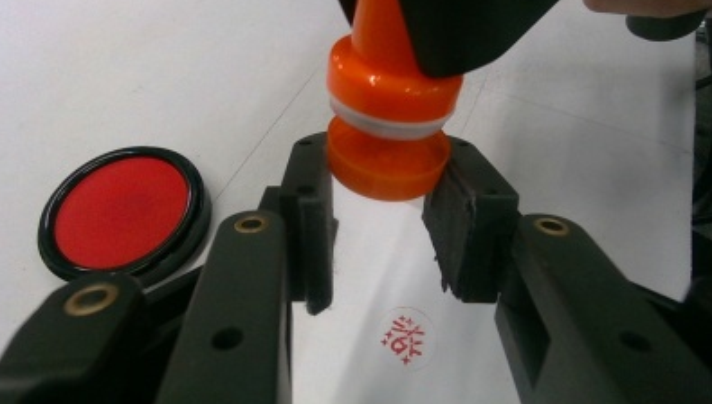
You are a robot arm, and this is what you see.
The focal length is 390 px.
**Question:** distance from camera to the point at (x=9, y=87)? Answer in m.
**Answer:** Maybe 0.226 meters.

**Question:** distance from camera to the point at (x=442, y=296)? Answer in m.
**Answer:** Maybe 0.157 meters.

**Question:** distance from camera to the point at (x=568, y=4)? Answer in m.
**Answer:** Maybe 0.267 meters.

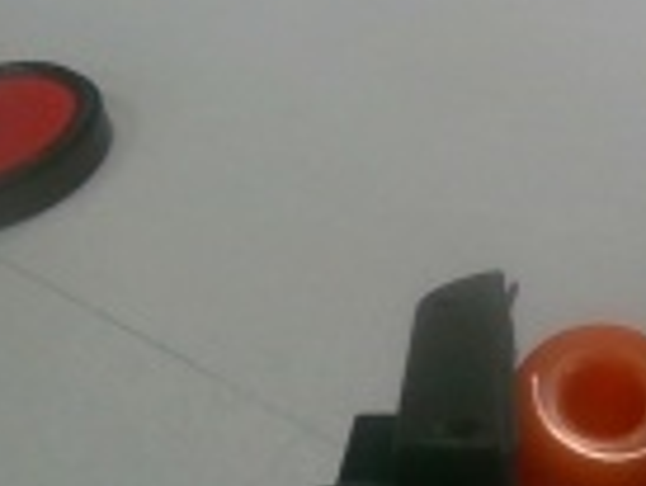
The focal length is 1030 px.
**Question:** distance from camera to the point at (x=167, y=356)? Answer in m.
**Answer:** Maybe 0.250 meters.

**Question:** distance from camera to the point at (x=87, y=337)? Answer in m.
**Answer:** Maybe 0.261 meters.

**Question:** distance from camera to the point at (x=11, y=73)? Answer in m.
**Answer:** Maybe 0.340 meters.

